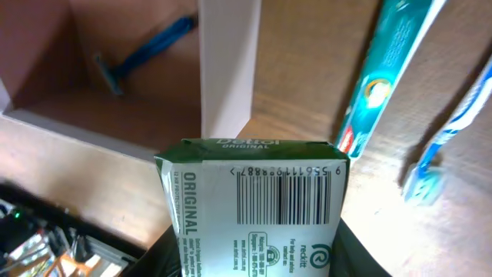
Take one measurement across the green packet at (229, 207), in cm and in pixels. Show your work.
Actual size ≈ 4.8 cm
Opposite edges: (169, 207), (341, 207)
Apparent size = 341 - 169 = 172 px
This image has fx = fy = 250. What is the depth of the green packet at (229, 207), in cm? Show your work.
Distance from the camera = focal length · actual size / apparent size = 250 · 4.8 / 172 = 7.0 cm
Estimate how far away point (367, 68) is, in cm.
16.8
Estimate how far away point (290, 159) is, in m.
0.068
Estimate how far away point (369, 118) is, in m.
0.178
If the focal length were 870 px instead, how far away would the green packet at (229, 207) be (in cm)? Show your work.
Distance from the camera = focal length · actual size / apparent size = 870 · 4.8 / 172 = 24.3 cm
